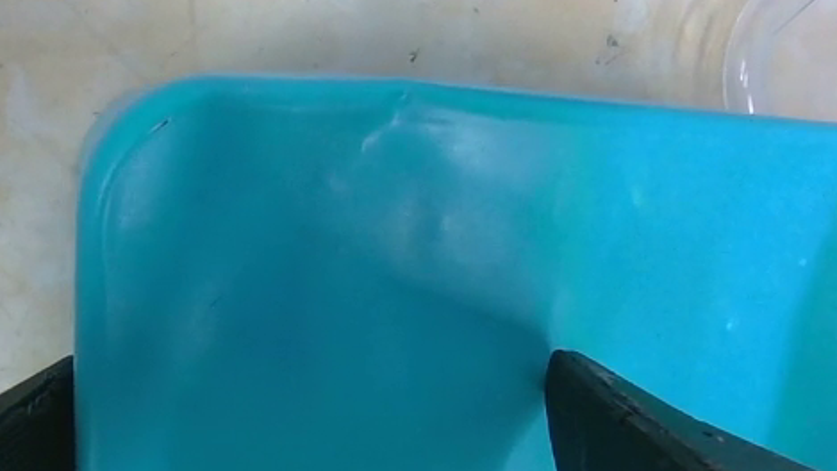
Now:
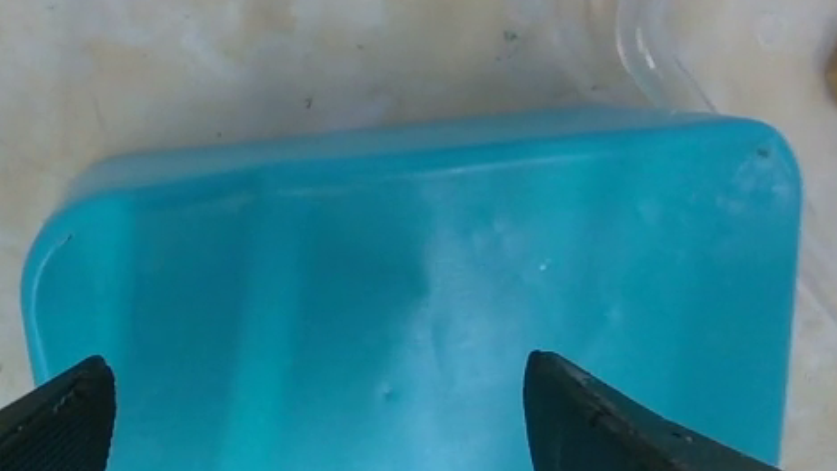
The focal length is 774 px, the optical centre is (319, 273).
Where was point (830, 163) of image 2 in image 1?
out of view
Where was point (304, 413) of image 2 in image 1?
[435, 371]
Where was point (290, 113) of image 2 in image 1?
[393, 61]
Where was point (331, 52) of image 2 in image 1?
[447, 8]
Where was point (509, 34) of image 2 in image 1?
[611, 40]
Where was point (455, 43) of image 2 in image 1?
[563, 34]
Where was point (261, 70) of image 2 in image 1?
[375, 6]
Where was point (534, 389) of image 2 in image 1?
on the gripper
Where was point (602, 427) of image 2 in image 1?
on the gripper
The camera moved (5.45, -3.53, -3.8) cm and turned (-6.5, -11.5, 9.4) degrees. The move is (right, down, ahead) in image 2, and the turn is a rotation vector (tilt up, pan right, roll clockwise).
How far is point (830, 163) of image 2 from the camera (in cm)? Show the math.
Match in image 1: out of view, so can't triangulate
Estimated depth ≈ 26.2 cm
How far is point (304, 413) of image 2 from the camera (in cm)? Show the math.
Match in image 1: (435, 371)
Lens distortion: small
Corrected for the turn = (435, 371) rotated by (6.5, 11.5, -9.4) degrees = (607, 251)
Parallax in x = 607 − 304 = 303 px
Pixels from centre = 607 − 319 = 288 px
Depth = (focal length × move right − pixels from centre × move ahead) ÷ parallax = (774 × 5.45 − 288 × (-3.8)) ÷ 303 = (4218.3 − (-1094.4)) ÷ 303 = 5312.7 ÷ 303 = 17.5 cm
